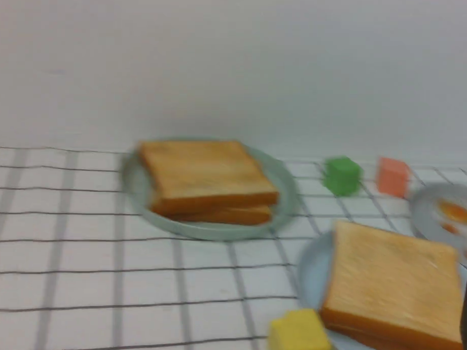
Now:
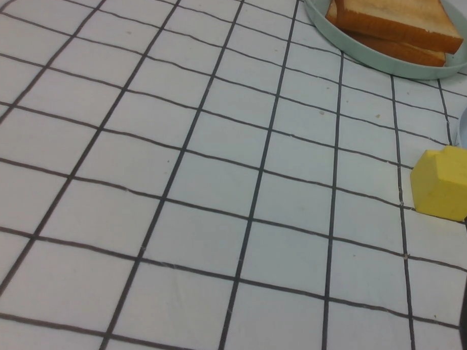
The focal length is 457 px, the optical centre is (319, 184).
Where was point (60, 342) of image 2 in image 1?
out of view
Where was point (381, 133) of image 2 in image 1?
[229, 308]
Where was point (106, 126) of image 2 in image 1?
out of view
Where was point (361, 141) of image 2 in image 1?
[210, 327]
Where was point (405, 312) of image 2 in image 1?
out of view
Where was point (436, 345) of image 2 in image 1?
out of view
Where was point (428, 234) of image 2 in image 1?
out of view
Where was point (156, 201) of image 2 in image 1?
out of view
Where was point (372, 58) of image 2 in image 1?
[205, 233]
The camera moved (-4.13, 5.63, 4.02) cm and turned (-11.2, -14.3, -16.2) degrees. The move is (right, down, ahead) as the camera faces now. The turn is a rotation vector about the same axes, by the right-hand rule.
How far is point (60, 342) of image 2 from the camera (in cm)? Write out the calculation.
Same point in image 1: out of view, so can't triangulate
Estimated depth: about 18.0 cm
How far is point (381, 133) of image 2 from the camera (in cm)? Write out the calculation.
Same point in image 1: (229, 308)
Lens distortion: small
With the camera's turn undone = (229, 308) rotated by (11.2, 14.3, 16.2) degrees = (327, 202)
Parallax in y = 202 - 133 = 69 px
Pixels from centre = 202 - 184 = 18 px
Depth = (focal length * move down - pixels from centre * move ahead) / parallax = (457 * 5.63 - 18 * 4.02) / 69 = (2572.91 - 72.36) / 69 = 2500.55 / 69 = 36.2 cm
